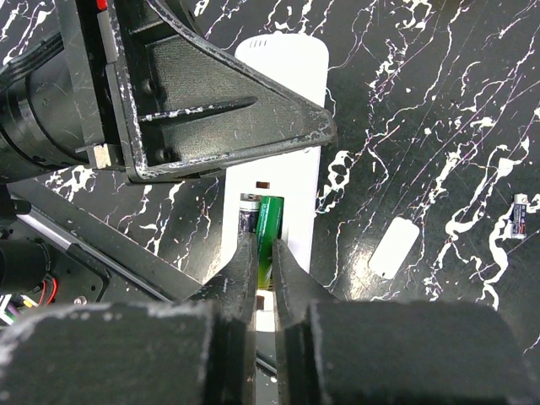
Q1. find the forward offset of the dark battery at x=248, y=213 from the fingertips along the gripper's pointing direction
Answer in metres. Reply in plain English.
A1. Along where the gripper points, the separation between its tips and the dark battery at x=248, y=213 is 0.015 metres.

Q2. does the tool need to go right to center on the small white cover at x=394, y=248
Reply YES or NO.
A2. YES

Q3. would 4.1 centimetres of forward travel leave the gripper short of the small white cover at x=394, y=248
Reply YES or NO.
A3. YES

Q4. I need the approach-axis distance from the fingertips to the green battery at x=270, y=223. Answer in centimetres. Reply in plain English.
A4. Projected onto the approach axis, the distance from the fingertips to the green battery at x=270, y=223 comes to 0.9 centimetres.

